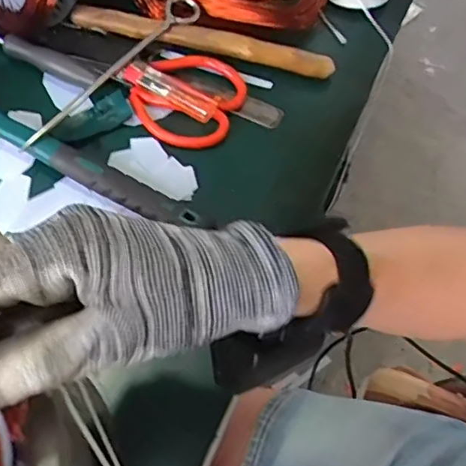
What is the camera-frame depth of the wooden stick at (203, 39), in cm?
51.1
